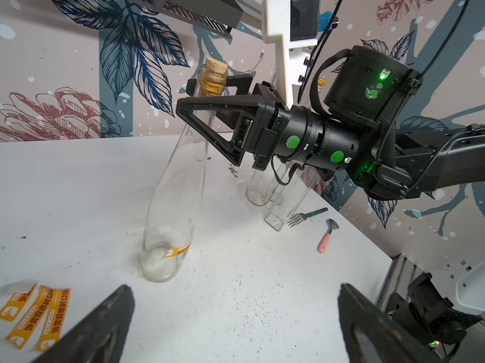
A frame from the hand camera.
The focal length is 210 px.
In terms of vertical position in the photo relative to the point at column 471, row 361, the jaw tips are further up.
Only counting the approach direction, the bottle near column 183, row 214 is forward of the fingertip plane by 6.2 inches.
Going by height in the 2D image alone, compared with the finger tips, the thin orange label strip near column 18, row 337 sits lower.
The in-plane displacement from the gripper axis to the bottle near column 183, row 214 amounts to 2.6 inches to the left and 3.0 inches down.
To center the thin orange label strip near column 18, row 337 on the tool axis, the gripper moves 10.1 inches to the left and 7.3 inches down.
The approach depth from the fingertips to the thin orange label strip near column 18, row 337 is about 3.0 inches.
